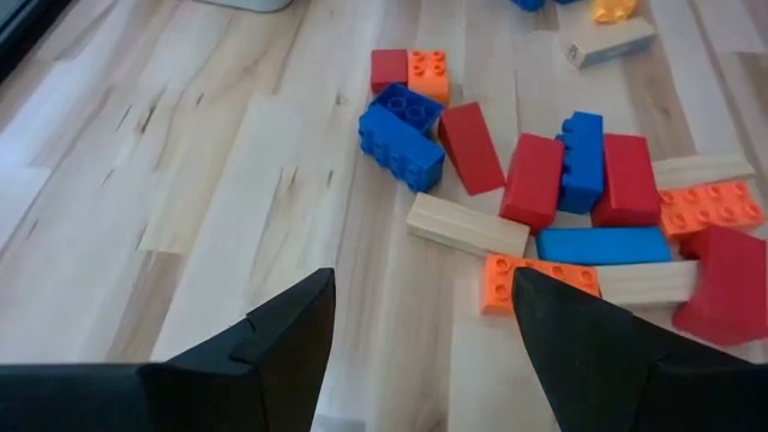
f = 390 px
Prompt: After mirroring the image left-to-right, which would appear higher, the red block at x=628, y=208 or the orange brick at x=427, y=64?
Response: The orange brick

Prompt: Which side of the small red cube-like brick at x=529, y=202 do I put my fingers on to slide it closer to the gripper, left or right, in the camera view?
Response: Right

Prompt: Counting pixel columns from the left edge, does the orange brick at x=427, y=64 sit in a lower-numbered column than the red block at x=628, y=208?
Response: Yes

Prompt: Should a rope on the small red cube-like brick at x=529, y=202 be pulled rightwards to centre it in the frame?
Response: No

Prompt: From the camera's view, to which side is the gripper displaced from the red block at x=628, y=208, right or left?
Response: Left

